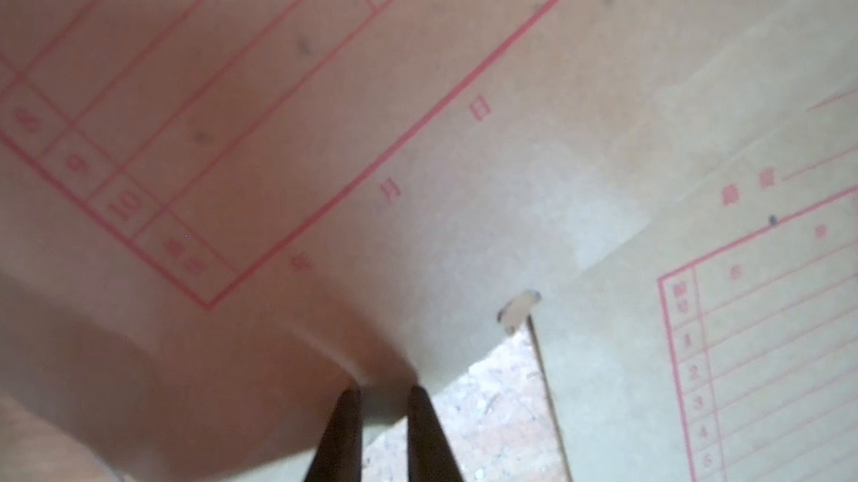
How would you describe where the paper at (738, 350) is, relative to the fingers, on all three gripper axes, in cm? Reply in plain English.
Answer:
I can touch the paper at (738, 350) with my fingertips by moving 10cm to the right, 0cm up and 1cm forward.
